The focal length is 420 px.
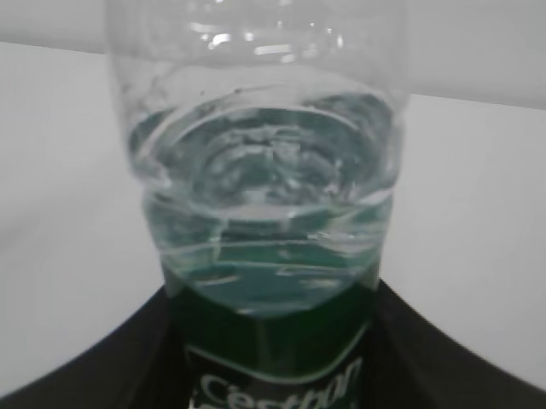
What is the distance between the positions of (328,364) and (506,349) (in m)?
0.180

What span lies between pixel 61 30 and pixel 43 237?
0.409 meters

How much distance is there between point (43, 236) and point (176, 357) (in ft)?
0.861

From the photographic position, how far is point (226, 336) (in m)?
0.076

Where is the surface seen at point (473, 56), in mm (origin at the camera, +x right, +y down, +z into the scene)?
(194, -130, 413)

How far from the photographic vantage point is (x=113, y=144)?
40.2cm

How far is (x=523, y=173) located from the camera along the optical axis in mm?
333

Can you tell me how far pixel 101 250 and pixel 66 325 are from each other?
59 mm

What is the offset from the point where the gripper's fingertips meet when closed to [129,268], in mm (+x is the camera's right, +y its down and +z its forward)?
(-95, 27, 156)

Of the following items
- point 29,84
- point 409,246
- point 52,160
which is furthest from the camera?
point 29,84

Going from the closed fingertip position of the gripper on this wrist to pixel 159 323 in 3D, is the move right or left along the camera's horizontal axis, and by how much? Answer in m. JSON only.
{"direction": "left", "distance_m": 0.022}

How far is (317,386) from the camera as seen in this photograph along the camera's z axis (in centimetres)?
8.2

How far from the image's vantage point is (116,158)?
1.255ft

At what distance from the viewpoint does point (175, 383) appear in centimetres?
8.8

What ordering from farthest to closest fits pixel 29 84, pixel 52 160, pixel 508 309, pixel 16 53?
1. pixel 16 53
2. pixel 29 84
3. pixel 52 160
4. pixel 508 309

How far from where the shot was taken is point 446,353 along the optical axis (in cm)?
7.4

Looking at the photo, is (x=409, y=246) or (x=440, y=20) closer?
(x=409, y=246)

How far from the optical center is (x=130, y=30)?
0.446m

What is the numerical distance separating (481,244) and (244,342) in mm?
246

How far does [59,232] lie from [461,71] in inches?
15.54

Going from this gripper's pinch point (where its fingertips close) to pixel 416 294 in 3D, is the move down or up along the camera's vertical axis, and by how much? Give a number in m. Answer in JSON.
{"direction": "down", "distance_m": 0.037}

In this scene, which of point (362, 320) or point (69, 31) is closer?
point (362, 320)

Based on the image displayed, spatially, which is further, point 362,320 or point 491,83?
point 491,83

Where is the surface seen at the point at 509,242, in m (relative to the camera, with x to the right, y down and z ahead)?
(0.153, 0.035, 0.276)

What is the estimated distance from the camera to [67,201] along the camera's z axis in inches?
13.26

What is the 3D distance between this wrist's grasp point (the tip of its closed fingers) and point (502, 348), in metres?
0.163

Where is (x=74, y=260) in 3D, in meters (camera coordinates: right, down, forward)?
(-0.136, 0.048, 0.286)
